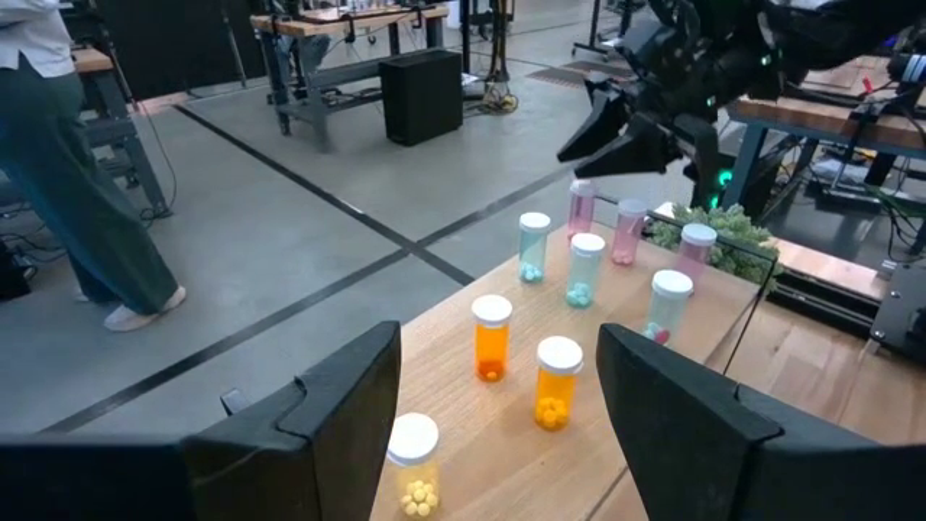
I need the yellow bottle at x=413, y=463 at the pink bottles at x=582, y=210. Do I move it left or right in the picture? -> Right.
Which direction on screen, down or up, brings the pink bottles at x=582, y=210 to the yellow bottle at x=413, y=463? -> Down.
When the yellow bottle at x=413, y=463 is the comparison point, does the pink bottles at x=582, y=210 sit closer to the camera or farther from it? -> Farther.
